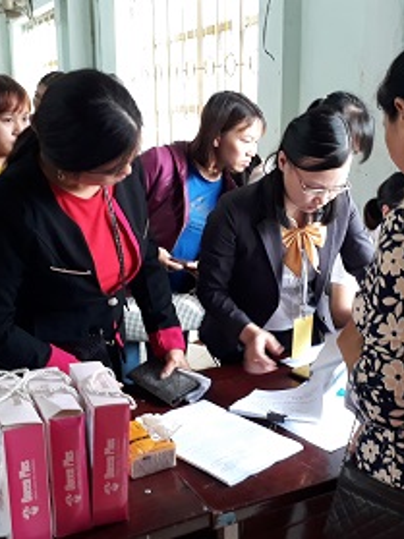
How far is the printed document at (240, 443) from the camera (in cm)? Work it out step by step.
Endpoints: (162, 415), (272, 465)
Actual size ≈ 24.2 cm
Apparent size = √((272 − 162)² + (465 − 415)²) = 121 px
Focal length ≈ 560 px
Distance from the camera = focal length × actual size ÷ apparent size = 560 × 24.2 ÷ 121 = 112.0 cm
